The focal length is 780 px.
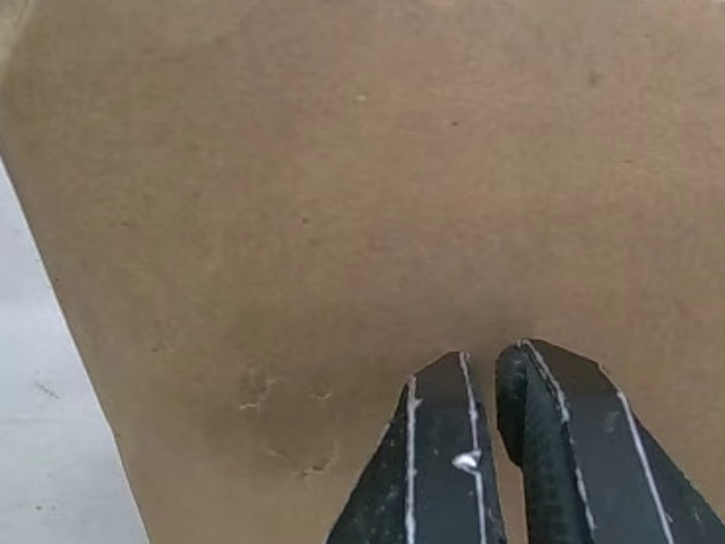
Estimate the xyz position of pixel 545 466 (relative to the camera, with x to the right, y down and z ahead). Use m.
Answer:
(0.018, 0.019, 0.073)

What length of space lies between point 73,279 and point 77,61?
0.029 m

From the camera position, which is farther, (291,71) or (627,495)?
(291,71)

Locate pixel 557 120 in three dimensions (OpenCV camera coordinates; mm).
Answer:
(23, -18, 90)

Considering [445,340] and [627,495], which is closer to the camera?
[627,495]

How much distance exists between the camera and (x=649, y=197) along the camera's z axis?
92mm

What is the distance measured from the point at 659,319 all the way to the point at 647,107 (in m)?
0.028

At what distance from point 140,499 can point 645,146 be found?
0.312 ft

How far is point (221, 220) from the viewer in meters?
0.095

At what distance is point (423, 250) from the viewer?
0.315ft

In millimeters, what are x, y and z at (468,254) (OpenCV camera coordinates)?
(13, -2, 96)

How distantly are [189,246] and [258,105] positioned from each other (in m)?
0.019

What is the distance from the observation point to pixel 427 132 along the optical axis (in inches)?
3.56

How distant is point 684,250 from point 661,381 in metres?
0.019

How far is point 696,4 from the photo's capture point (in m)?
0.086

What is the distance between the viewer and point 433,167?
0.092 metres

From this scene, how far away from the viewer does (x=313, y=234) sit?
95mm

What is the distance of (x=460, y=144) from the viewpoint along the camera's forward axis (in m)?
0.091

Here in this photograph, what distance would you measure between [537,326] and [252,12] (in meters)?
0.051

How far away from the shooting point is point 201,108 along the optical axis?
0.089m
